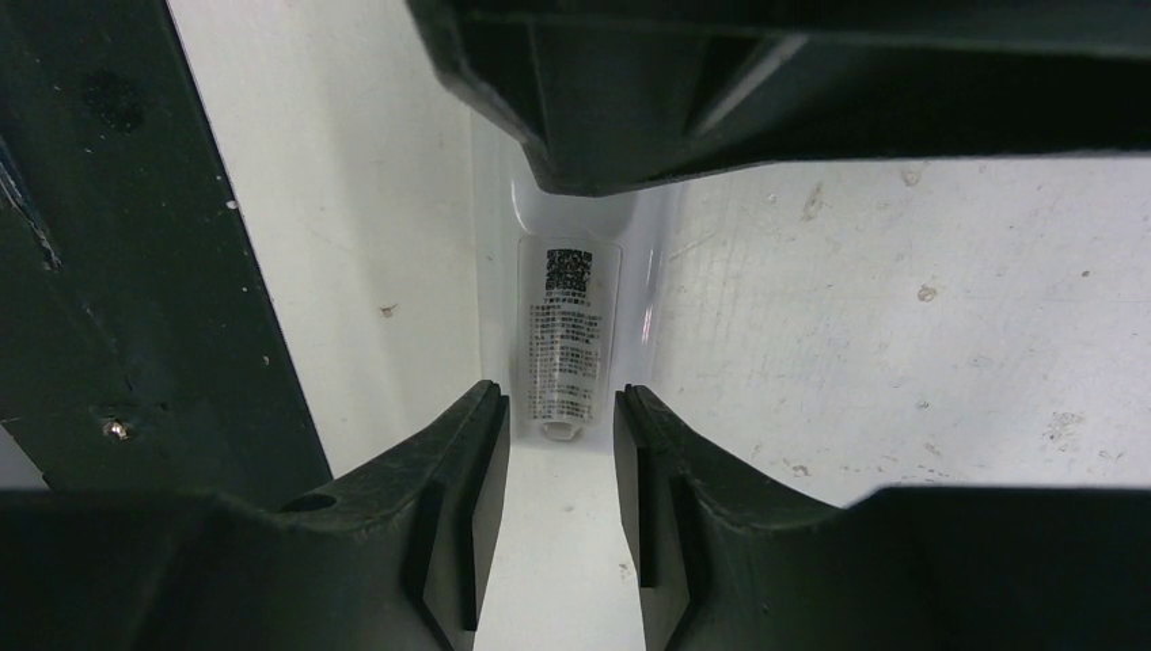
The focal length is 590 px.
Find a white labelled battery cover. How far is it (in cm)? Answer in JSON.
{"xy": [569, 267], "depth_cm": 14.1}
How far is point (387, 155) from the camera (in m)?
0.15
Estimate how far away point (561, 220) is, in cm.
13.4
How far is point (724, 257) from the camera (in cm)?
16.1
